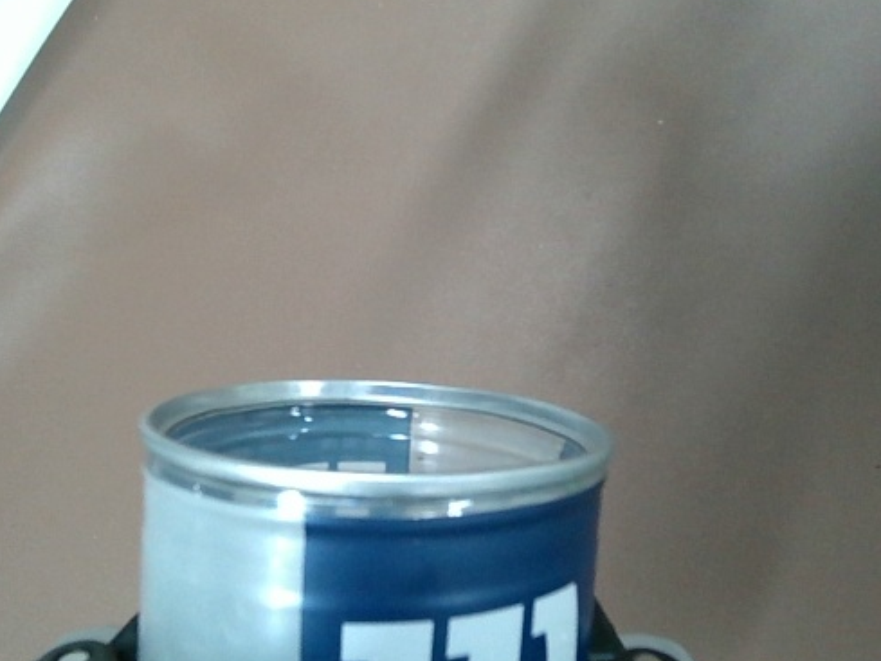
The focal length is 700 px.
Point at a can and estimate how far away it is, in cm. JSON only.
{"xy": [372, 552], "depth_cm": 9.8}
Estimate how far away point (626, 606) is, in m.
0.345
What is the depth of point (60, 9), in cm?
48.8
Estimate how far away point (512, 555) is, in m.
0.106
